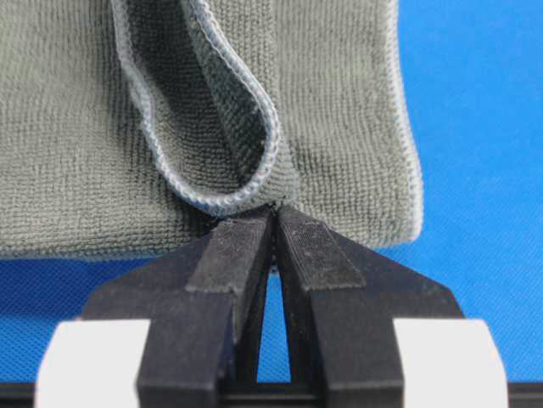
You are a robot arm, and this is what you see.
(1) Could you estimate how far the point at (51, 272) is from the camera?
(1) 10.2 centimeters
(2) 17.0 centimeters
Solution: (2) 17.0 centimeters
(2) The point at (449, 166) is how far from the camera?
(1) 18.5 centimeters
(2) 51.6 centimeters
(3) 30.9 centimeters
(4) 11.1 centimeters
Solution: (1) 18.5 centimeters
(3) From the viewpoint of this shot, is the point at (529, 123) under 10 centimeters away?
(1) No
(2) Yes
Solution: (1) No
